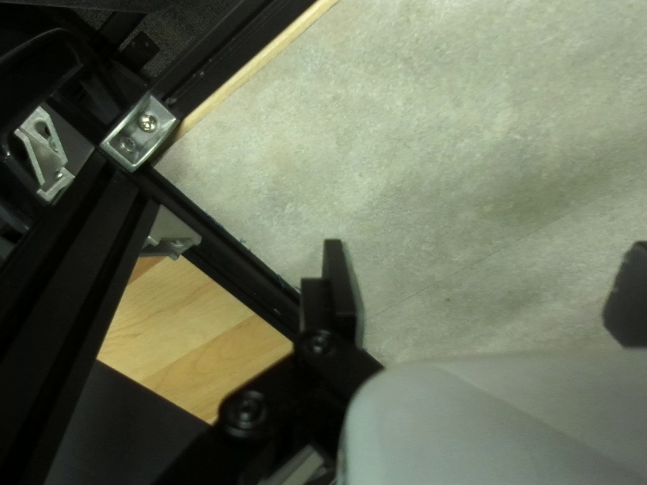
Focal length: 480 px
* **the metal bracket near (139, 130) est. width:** 20mm.
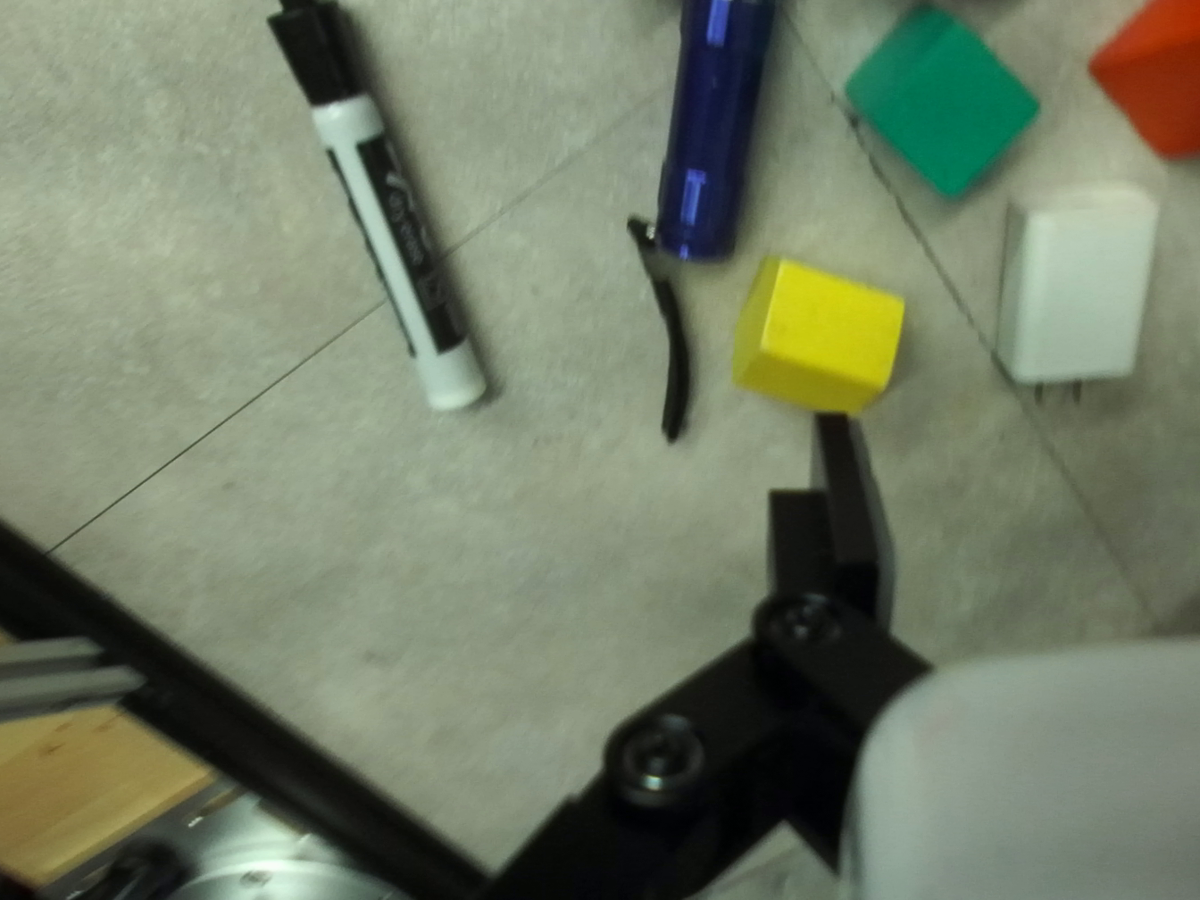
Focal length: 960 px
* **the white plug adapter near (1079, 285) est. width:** 43mm.
